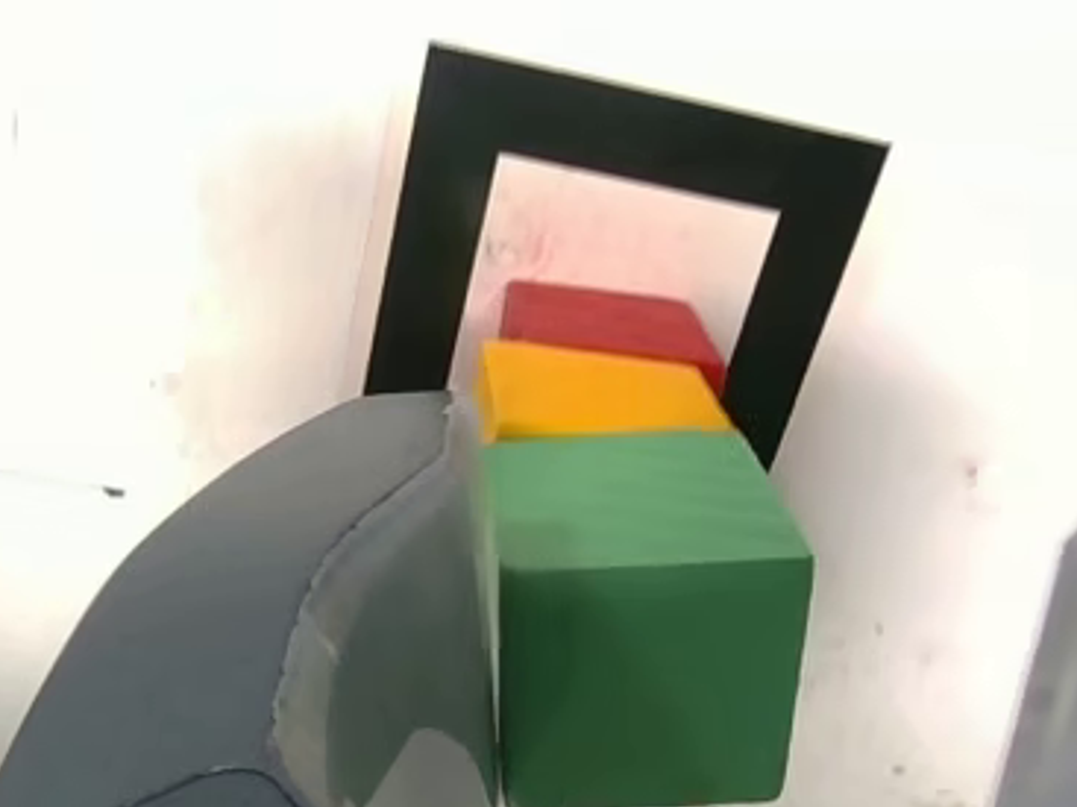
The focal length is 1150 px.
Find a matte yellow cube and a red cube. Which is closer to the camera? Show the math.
Matte yellow cube: pixel (541, 391), depth ≈ 18.7 cm
Red cube: pixel (588, 318), depth ≈ 23.1 cm
Comparison: 18.7 < 23.1
Closer to the camera: matte yellow cube
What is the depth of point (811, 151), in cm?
23.5
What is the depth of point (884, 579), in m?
0.29
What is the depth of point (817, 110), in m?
0.23
